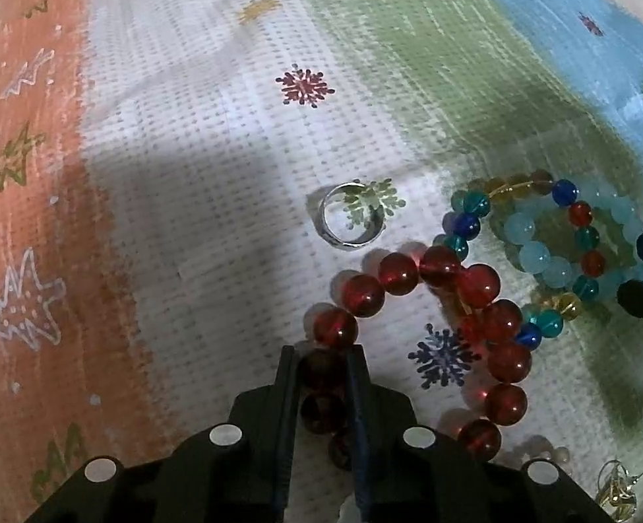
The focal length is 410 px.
Operator: distance from camera to the gold earring at (620, 487)?
[A] 6.3 cm
[B] 10.2 cm
[C] 26.8 cm
[D] 16.5 cm
Robot: [B] 10.2 cm
Operator: Which is farther from the spot the photo was taken from, pixel (471, 304) or the striped cloth at (181, 156)?
[A] the striped cloth at (181, 156)
[B] pixel (471, 304)
Robot: [A] the striped cloth at (181, 156)
Operator: From the camera's point of view, is pixel (587, 401) more than 20 cm away?
[A] Yes
[B] No
Robot: [B] No
Operator: what is distance of pixel (388, 252) to the camera
[A] 13.1 cm
[B] 20.7 cm
Robot: [A] 13.1 cm
Operator: What's the camera depth reading for pixel (518, 353)?
[A] 23.0 cm
[B] 16.1 cm
[C] 33.0 cm
[D] 11.3 cm
Robot: [D] 11.3 cm
Operator: I'd like the distance from the camera to pixel (603, 232).
[A] 13.5 cm
[B] 23.3 cm
Robot: [A] 13.5 cm
Operator: Along the viewing direction, how far away is pixel (225, 185)?
[A] 22.7 cm
[B] 13.9 cm
[C] 37.2 cm
Robot: [B] 13.9 cm
